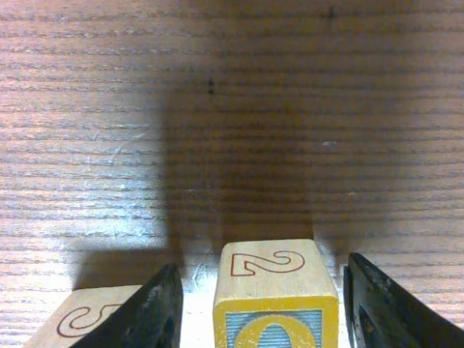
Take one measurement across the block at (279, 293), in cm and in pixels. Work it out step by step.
Physical size ≈ 2.9 cm
Edge pixels: (216, 293), (336, 293)
Apparent size = 336 − 216 = 120 px
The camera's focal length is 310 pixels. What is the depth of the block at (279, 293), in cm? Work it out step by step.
Depth = focal length × physical size ÷ apparent size = 310 × 2.9 ÷ 120 = 7.5 cm
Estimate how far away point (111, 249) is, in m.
0.101
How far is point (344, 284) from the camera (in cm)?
10.1
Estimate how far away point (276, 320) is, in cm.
7.5
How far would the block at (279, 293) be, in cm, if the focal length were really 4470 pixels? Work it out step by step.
Depth = focal length × physical size ÷ apparent size = 4470 × 2.9 ÷ 120 = 108.0 cm
